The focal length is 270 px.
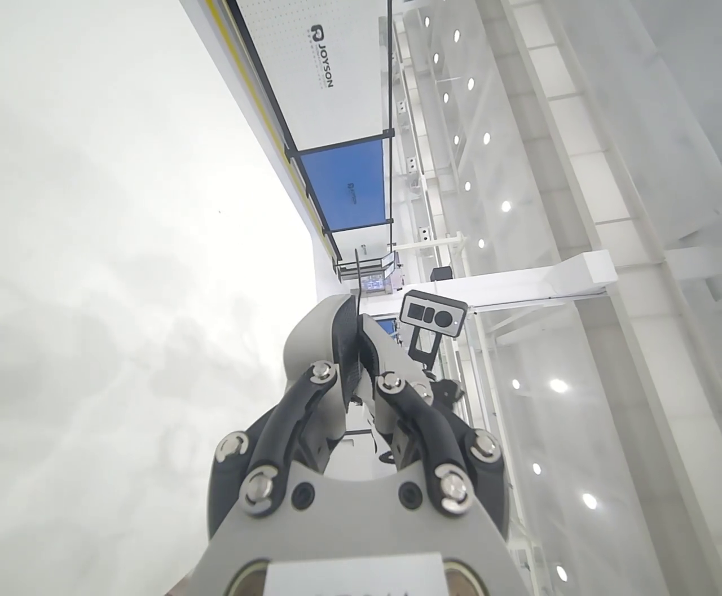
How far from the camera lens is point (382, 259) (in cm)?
439.5

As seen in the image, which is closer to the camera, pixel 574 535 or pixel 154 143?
pixel 154 143

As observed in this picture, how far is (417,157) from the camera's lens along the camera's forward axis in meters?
5.826

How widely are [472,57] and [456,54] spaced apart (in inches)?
19.74

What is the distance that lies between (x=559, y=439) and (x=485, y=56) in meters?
6.796

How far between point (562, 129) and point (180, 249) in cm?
524.1

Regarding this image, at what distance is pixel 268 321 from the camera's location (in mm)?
431

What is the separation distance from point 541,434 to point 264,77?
5753 millimetres

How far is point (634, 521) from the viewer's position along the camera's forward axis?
2.727 meters

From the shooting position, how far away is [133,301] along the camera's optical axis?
196 mm

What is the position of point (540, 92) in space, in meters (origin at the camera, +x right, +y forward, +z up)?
(2.752, 3.739, 3.336)

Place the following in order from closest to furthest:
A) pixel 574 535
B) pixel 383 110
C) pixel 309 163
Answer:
pixel 383 110 → pixel 309 163 → pixel 574 535

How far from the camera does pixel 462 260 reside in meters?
5.839

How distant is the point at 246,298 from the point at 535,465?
564.4cm

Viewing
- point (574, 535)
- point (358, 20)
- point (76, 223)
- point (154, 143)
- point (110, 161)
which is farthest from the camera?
point (574, 535)

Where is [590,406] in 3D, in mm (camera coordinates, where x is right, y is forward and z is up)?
(3143, 3376, -1241)

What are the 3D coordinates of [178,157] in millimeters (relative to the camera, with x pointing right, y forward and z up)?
(-184, 260, 162)

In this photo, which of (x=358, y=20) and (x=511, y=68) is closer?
(x=358, y=20)

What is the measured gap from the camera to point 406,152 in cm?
583.3

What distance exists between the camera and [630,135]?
3.003 metres

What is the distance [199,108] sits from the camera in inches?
11.84

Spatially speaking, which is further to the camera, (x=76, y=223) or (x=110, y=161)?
(x=110, y=161)

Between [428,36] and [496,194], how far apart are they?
4401 millimetres
